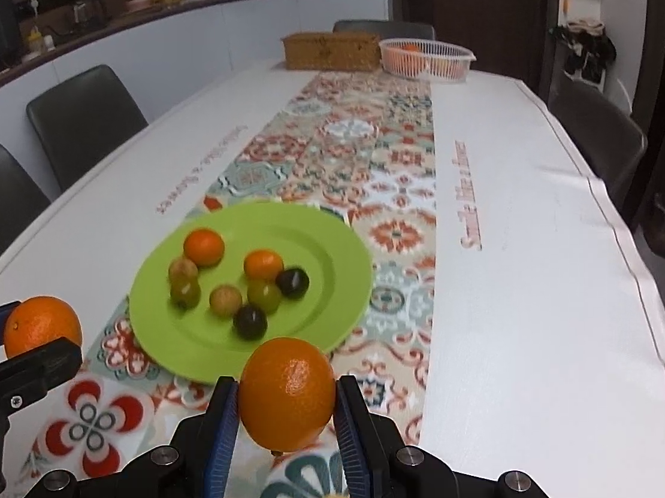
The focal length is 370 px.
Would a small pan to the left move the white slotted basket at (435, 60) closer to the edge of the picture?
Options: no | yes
yes

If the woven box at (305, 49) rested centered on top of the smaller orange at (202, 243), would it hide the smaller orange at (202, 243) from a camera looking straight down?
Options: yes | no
yes

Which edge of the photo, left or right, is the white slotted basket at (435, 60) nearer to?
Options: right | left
right

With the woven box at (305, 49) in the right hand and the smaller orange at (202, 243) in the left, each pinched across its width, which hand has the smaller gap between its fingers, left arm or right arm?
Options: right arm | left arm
left arm

